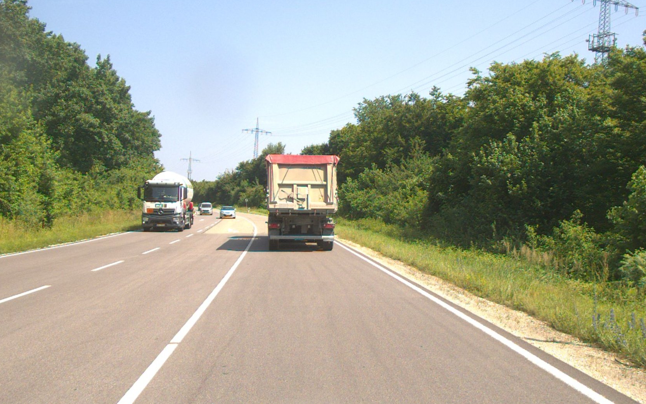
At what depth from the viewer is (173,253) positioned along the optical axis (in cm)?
2123

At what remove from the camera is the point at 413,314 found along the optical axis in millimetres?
9214

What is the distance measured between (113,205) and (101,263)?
3955 cm

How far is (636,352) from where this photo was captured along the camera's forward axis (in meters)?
6.98

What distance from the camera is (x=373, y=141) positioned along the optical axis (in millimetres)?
67633

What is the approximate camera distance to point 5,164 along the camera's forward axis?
94.8ft

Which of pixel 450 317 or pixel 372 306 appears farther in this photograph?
pixel 372 306

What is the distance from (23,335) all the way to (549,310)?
7319 mm

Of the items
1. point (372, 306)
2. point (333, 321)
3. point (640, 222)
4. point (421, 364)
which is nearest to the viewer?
point (421, 364)

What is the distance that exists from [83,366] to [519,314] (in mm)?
6573

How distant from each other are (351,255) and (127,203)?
47608 mm

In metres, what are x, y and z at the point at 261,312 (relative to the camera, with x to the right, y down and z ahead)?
(-0.92, 1.57, 9.34)

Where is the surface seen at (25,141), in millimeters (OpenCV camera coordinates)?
(-15540, -3015, 32639)

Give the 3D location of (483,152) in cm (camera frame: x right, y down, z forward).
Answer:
(702, -206, 2741)

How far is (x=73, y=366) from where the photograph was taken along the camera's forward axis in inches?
236

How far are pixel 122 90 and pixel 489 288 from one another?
6771 centimetres

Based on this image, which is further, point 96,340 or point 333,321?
point 333,321

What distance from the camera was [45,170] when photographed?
117ft

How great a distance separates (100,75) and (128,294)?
68.5 m

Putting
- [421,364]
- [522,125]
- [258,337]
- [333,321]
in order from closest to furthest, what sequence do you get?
1. [421,364]
2. [258,337]
3. [333,321]
4. [522,125]

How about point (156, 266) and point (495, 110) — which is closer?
point (156, 266)

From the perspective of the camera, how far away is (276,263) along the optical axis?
58.4ft

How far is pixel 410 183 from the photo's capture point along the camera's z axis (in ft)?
148
